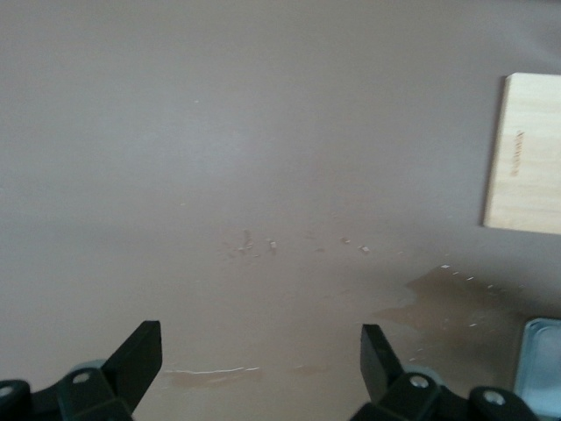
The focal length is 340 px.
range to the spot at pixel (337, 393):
602 mm
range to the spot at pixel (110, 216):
602 mm
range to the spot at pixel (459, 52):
531 mm
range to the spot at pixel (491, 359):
574 mm
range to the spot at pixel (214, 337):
610 mm
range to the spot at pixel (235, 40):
556 mm
